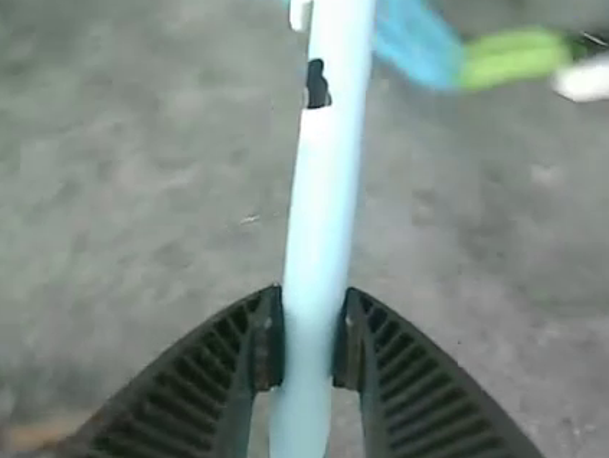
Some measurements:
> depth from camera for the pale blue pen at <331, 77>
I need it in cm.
Its depth is about 12.3 centimetres.
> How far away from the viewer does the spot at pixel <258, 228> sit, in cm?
That's 24.1 centimetres.
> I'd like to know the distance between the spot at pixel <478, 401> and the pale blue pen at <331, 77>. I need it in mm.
roughly 64 millimetres
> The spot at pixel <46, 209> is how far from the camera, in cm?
The spot at pixel <46, 209> sits about 23.9 centimetres away.
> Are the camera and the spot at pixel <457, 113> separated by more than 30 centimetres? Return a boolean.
False
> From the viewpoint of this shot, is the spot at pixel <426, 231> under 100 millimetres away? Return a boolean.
False
